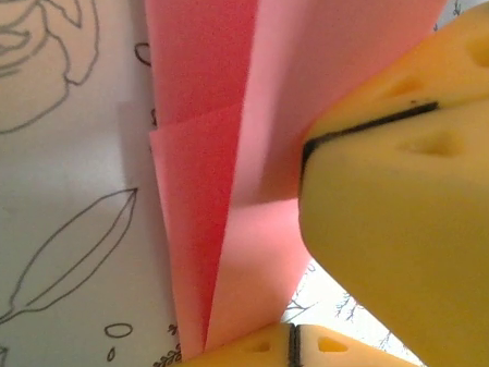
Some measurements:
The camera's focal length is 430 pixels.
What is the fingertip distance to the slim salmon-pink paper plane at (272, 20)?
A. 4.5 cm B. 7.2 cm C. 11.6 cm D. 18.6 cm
B.
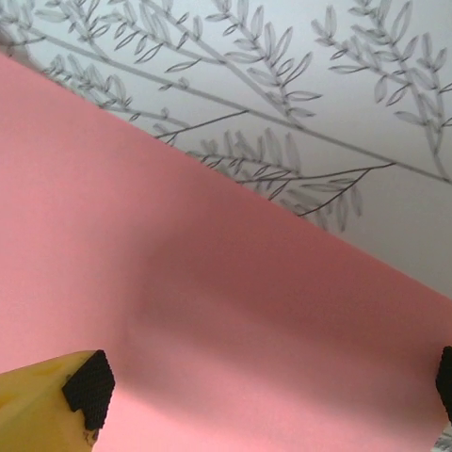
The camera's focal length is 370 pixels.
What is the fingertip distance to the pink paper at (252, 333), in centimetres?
1.1 cm
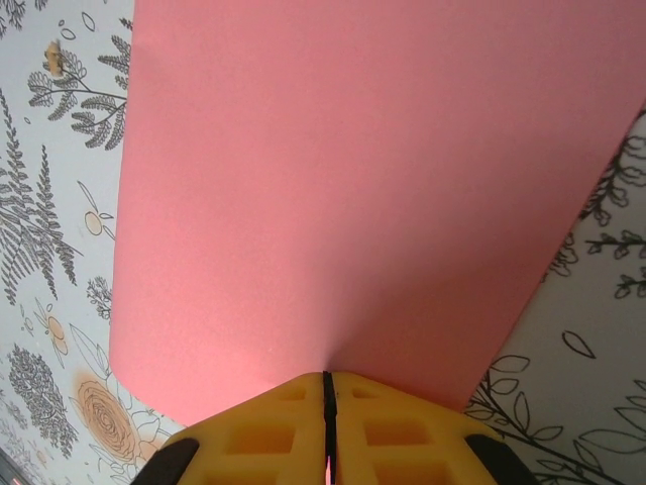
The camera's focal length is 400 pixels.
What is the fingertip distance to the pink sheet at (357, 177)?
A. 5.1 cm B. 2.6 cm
A.
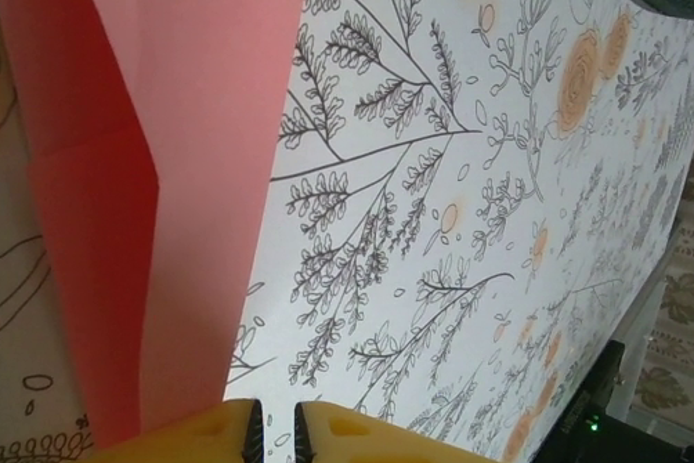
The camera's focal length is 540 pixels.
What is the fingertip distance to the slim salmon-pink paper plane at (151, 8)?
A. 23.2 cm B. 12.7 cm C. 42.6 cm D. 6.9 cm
D.
